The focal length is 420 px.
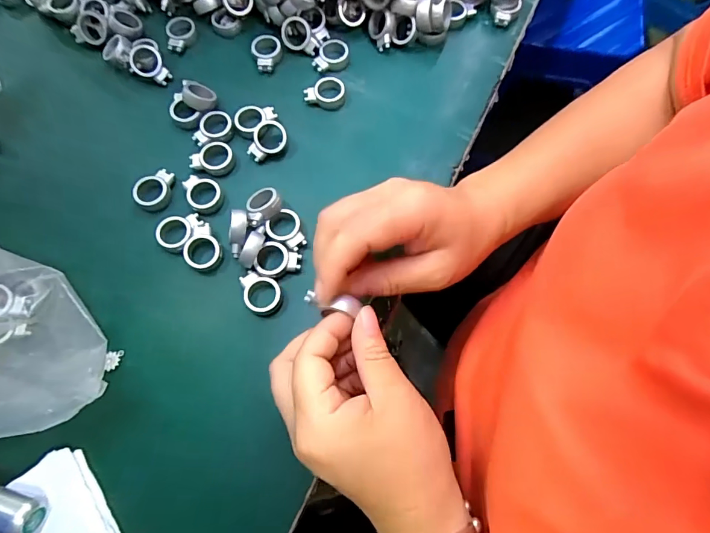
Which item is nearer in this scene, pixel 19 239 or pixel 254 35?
pixel 19 239

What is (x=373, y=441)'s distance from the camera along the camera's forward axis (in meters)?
0.193

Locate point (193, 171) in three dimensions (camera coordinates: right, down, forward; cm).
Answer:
(-12.7, -7.5, 33.1)

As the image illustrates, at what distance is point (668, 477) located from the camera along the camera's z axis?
0.130 meters

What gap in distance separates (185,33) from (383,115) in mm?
200

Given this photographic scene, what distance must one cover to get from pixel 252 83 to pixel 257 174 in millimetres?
91

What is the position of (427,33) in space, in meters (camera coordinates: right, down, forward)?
(0.064, -0.204, 0.369)

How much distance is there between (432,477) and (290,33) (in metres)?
0.371

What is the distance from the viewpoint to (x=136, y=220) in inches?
12.90

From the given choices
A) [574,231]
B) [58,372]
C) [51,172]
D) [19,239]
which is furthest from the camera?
[51,172]

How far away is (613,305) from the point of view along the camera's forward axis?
18.4cm

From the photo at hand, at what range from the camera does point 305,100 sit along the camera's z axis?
0.355 meters

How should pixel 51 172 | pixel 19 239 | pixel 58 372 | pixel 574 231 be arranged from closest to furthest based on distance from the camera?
pixel 574 231 < pixel 58 372 < pixel 19 239 < pixel 51 172

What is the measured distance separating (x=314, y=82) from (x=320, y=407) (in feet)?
0.905

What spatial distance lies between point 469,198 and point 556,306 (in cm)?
8.0

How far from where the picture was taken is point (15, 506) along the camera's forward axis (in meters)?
0.235

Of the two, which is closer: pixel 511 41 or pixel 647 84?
pixel 647 84

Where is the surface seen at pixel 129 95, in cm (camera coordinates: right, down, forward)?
(-19.7, -14.9, 36.8)

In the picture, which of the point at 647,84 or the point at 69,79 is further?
the point at 69,79

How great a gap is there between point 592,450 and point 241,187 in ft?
0.923

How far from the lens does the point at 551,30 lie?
2.529 feet

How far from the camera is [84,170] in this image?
1.162 ft

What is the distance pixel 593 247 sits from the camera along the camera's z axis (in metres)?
0.207
